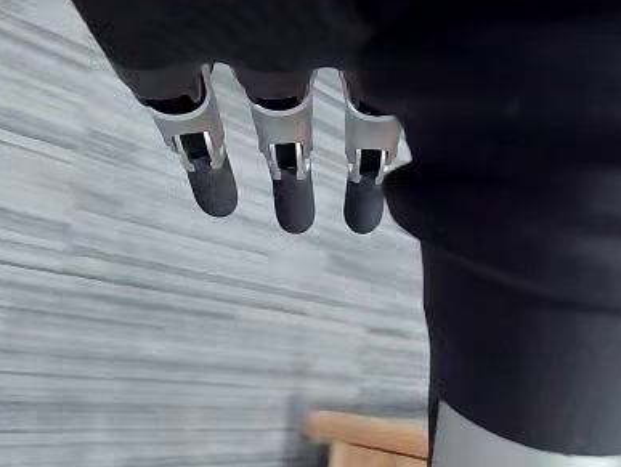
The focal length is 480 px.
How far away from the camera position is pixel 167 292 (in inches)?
25.86

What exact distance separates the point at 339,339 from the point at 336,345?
0.040 ft

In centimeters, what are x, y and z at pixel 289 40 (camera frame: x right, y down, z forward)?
(-0.3, -2.8, 7.6)

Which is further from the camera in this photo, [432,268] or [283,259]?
[283,259]

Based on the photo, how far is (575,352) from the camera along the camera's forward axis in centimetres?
5.7

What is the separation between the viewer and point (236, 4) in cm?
7.2

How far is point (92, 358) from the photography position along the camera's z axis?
0.594 metres

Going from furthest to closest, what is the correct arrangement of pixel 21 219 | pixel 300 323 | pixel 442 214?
pixel 300 323 → pixel 21 219 → pixel 442 214

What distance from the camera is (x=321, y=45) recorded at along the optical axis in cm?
7.3

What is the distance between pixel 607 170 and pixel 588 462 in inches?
1.64

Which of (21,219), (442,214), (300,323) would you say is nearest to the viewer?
(442,214)

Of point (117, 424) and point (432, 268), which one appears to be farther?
point (117, 424)

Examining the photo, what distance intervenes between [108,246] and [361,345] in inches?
16.57

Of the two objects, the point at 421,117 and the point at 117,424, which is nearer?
the point at 421,117

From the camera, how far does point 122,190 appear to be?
64.9cm

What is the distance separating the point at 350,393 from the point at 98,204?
1.529 ft

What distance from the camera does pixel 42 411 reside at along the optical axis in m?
0.557

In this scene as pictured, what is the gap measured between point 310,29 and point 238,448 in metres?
0.691

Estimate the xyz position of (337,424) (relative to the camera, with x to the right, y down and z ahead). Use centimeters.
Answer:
(3.8, 27.7, 67.5)

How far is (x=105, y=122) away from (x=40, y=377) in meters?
0.308

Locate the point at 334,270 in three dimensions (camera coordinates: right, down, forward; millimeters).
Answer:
(41, 63, 816)

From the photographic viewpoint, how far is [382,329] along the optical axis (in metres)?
0.856

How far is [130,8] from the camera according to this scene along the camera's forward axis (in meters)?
0.079
